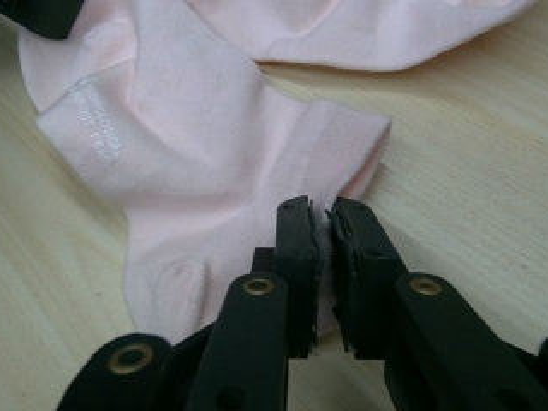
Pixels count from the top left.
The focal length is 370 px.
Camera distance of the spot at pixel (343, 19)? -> Close to 13.1 cm.
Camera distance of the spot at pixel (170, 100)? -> Close to 11.3 cm.
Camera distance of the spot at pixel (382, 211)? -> Close to 11.7 cm.
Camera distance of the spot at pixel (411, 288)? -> Close to 6.9 cm.
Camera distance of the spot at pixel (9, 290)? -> Close to 13.2 cm.
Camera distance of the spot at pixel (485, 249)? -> Close to 10.7 cm.
